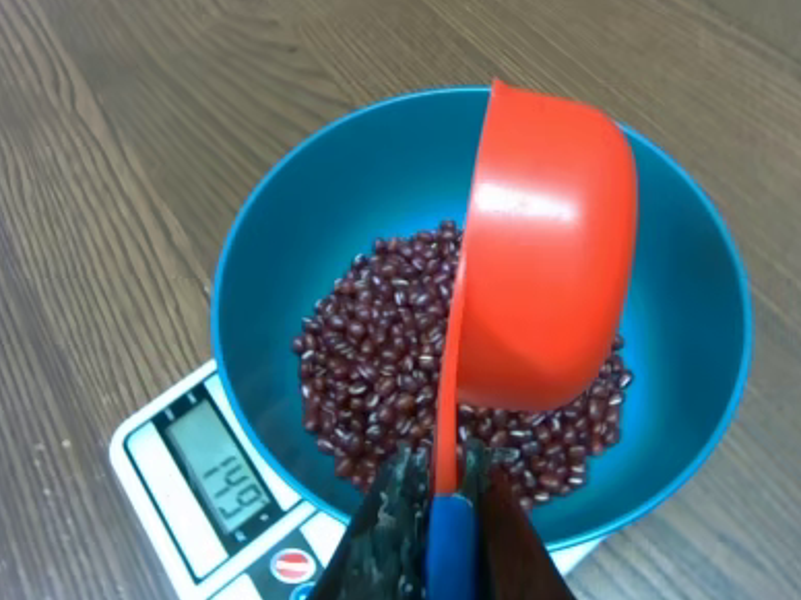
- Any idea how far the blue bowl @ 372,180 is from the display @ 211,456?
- My estimate is 0.127 metres.
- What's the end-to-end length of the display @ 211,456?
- Best guess, 0.049 metres.
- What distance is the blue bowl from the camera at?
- Its depth is about 0.270 metres.
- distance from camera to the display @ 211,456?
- 0.264 metres or so.
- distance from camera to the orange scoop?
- Maybe 0.115 metres.
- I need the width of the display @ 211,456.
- 0.020 metres, roughly.
